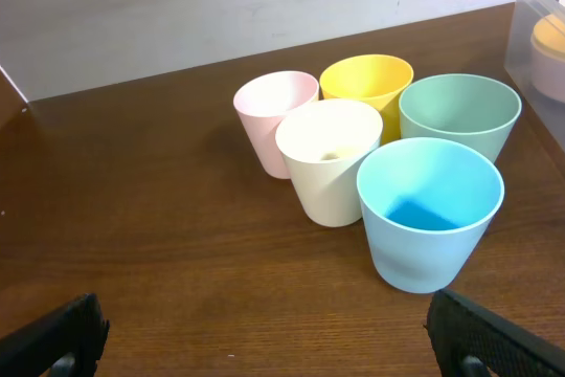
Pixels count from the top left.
Operator: Does the right side of the frame lie nearer to the container at <556, 40> than the left side does?
[A] no [B] yes
Robot: [B] yes
Operator: Which vertical rule-of-thirds line is the container at <556, 40> farther from: right or left?
[A] right [B] left
Robot: [B] left
